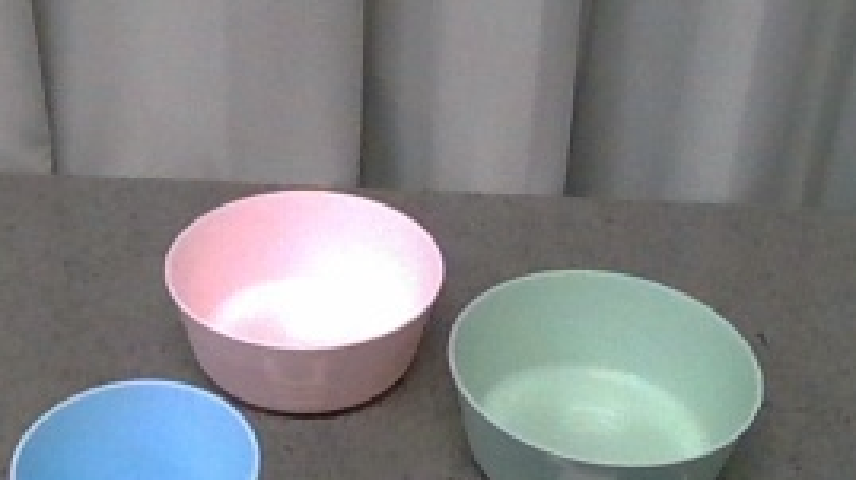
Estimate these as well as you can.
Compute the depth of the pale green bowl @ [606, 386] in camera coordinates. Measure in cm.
54.4 centimeters
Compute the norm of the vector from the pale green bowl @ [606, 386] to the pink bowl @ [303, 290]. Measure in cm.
14.9 centimeters
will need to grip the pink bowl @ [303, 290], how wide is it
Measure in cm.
11.4 centimeters
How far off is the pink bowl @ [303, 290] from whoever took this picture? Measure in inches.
23.9 inches
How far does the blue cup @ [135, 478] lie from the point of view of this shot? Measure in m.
0.440 meters
